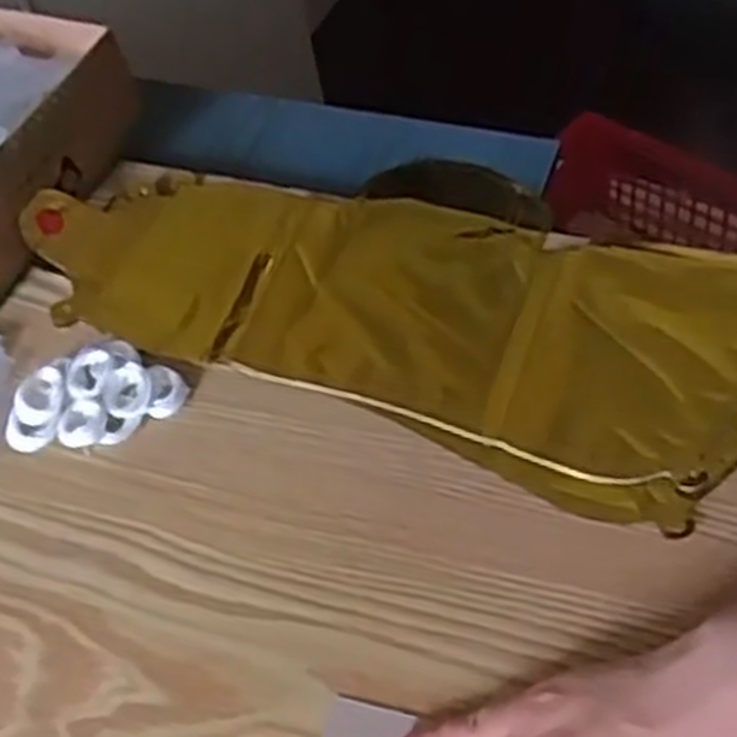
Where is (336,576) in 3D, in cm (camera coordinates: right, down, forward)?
(-1.3, 9.3, 47.9)

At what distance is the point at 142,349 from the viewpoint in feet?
1.876

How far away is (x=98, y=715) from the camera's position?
18.04 inches

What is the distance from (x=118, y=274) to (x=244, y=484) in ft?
0.547

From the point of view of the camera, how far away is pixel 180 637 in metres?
0.475

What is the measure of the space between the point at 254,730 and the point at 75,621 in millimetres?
101

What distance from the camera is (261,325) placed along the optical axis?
57.2cm

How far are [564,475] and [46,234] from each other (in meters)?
0.325

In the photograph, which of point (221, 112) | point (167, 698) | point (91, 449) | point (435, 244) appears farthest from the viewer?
point (221, 112)

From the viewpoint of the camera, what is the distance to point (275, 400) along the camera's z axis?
543mm

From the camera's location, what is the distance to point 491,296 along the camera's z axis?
562 mm

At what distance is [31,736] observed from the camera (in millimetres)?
457

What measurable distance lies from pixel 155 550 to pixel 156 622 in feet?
0.121

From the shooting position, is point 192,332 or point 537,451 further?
point 192,332

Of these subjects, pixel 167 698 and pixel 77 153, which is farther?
pixel 77 153

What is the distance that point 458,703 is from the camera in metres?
0.436

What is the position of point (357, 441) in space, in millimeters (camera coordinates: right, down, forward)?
(-4, 35, 521)

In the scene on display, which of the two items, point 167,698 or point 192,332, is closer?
point 167,698

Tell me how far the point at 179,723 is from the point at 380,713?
8.4cm

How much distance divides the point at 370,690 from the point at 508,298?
22.0 centimetres

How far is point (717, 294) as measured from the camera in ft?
1.767

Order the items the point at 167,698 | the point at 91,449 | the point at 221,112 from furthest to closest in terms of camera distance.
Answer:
the point at 221,112, the point at 91,449, the point at 167,698

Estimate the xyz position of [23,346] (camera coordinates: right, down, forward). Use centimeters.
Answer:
(-18.7, -1.3, 59.3)
